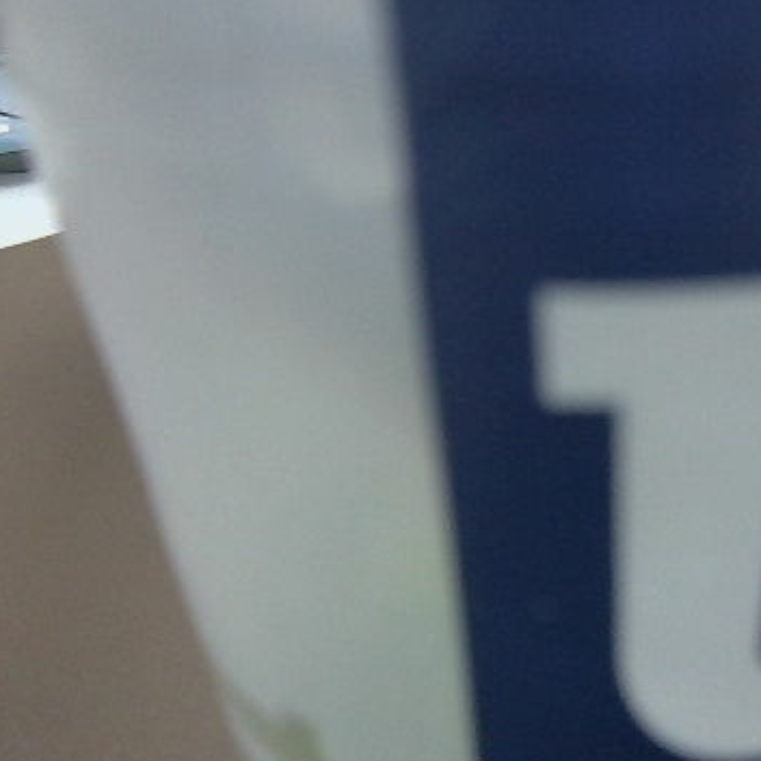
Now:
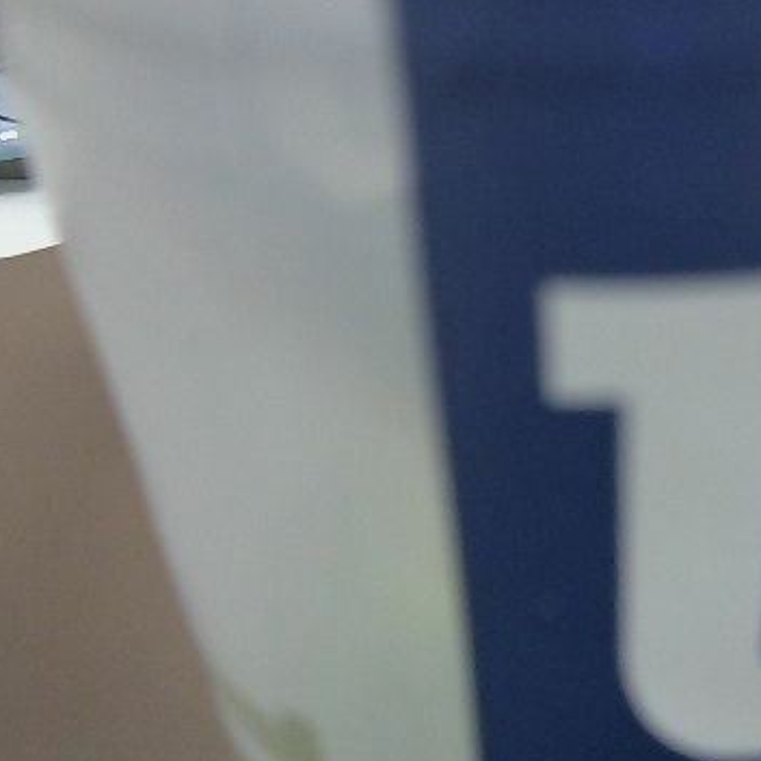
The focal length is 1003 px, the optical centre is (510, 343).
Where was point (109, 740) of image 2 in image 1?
[92, 728]
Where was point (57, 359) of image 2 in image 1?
[45, 351]
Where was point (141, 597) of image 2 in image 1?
[126, 586]
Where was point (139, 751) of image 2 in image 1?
[123, 739]
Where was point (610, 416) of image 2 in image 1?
moved
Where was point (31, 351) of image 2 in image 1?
[19, 342]
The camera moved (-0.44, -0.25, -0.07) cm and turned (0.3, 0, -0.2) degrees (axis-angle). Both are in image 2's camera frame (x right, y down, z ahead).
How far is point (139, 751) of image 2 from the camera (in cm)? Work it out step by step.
In image 1: (123, 739)
Lens distortion: small
Corrected for the turn = (123, 739) rotated by (-0.3, 0, 0.2) degrees = (121, 744)
Disparity in x = 121 - 139 = -18 px
Pixels from centre = 121 - 510 = -389 px
Depth = (focal length × move right - pixels from centre × move ahead) / disparity = (1003 × (-0.44) - (-389) × (-0.07)) / (-18) = (-441.32 - 27.23) / (-18) = -468.55 / (-18) = 26.0 cm
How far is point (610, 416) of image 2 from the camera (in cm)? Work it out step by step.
In image 1: it moved, so can't triangulate
Depth by eye ≈ 10.8 cm
